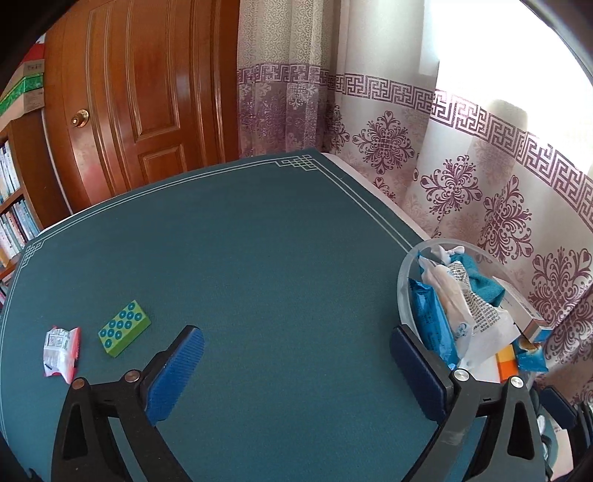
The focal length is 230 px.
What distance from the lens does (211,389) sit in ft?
0.520

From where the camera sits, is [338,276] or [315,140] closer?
[338,276]

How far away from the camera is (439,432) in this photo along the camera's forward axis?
0.131ft

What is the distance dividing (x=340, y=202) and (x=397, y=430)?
31.2cm

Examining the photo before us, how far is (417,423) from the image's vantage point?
141 mm

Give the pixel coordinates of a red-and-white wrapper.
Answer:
[61, 350]

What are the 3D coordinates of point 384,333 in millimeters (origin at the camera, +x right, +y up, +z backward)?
(84, -71, -204)

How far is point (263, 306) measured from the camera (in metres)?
0.219

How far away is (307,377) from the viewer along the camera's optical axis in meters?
0.174

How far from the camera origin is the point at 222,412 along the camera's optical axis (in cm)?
14.7

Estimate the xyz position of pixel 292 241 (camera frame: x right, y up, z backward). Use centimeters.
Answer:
(-0.7, 2.3, -28.1)

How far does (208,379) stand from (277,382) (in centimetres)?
5.8

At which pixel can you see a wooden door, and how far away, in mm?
[148,93], 523 mm

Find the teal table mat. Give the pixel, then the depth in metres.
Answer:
(278, 260), 0.259 metres

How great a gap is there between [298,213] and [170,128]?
0.743 metres

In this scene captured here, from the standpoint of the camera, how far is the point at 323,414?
0.152m

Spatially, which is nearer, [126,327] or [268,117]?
[126,327]

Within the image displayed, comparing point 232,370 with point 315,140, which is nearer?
point 232,370

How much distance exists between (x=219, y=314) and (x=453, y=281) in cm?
23.0

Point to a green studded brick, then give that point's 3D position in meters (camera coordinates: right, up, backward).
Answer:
(124,328), at (-0.169, -0.066, -0.168)

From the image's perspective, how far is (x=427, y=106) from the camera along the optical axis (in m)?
0.302
